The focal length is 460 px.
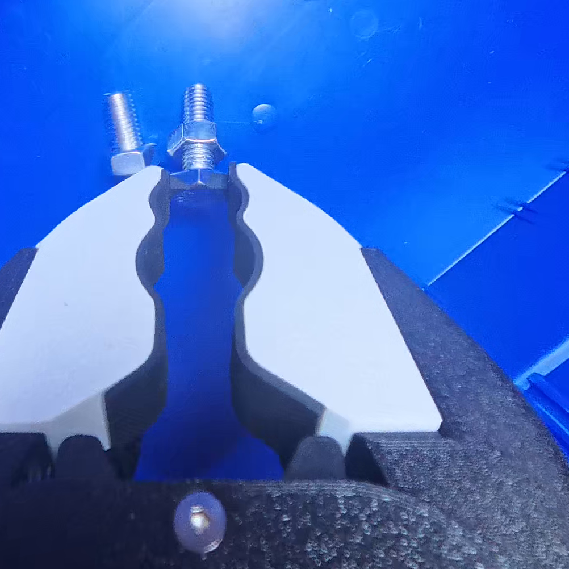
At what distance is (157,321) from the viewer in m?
0.079

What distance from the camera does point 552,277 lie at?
0.163 metres

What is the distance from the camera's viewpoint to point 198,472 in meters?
0.208

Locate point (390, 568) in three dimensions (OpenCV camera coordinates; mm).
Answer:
(9, 27, 55)

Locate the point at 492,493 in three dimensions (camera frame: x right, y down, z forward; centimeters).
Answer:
(2.3, 2.4, 6.7)

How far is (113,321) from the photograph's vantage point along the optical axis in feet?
0.252

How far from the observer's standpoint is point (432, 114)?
163mm

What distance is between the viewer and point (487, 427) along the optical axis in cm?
7.4

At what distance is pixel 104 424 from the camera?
69mm

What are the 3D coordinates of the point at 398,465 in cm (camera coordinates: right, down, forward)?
(1.3, 2.2, 6.7)

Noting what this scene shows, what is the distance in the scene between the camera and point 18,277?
8.0cm

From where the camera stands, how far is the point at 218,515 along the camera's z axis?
0.184 feet
